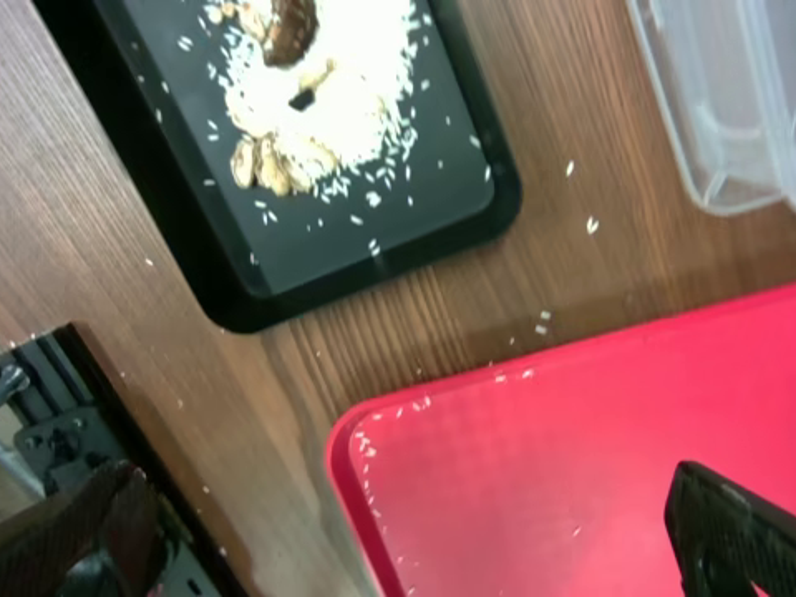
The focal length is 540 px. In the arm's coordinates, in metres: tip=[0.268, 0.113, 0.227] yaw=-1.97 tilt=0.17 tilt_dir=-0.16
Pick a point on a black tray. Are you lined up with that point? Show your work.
Black tray: at (264, 267)
Spot straight below the gripper: (426, 248)
Error right in the picture ≈ -0.100 m
Error up in the picture ≈ -0.018 m
Picture right, in the arm's axes = (cos(yaw), sin(yaw)) = (cos(-1.97), sin(-1.97)) = (-0.389, -0.921)
Picture up, in the arm's axes = (-sin(yaw), cos(yaw)) = (0.921, -0.389)
Move = error right · picture right + error up · picture up = -0.100 · (-0.389, -0.921) + (-0.018) · (0.921, -0.389) = (0.022, 0.099) m
New position = tip + move = (0.268, 0.113) + (0.022, 0.099) = (0.290, 0.212) m
Length of the move = √(0.022² + 0.099²) = 0.101 m
Lined up (within 0.02 m)? 0.101 ≥ 0.02, so no
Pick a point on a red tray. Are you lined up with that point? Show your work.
Red tray: at (503, 465)
Spot straight below the gripper: (426, 248)
Error right in the picture ≈ 0.054 m
Error up in the picture ≈ -0.153 m
Picture right, in the arm's axes = (cos(yaw), sin(yaw)) = (cos(-1.97), sin(-1.97)) = (-0.389, -0.921)
Picture up, in the arm's axes = (-sin(yaw), cos(yaw)) = (0.921, -0.389)
Move = error right · picture right + error up · picture up = 0.054 · (-0.389, -0.921) + (-0.153) · (0.921, -0.389) = (-0.162, 0.010) m
New position = tip + move = (0.268, 0.113) + (-0.162, 0.010) = (0.106, 0.123) m
Length of the move = √((-0.162)² + 0.010²) = 0.162 m
Lined up (within 0.02 m)? 0.162 ≥ 0.02, so no
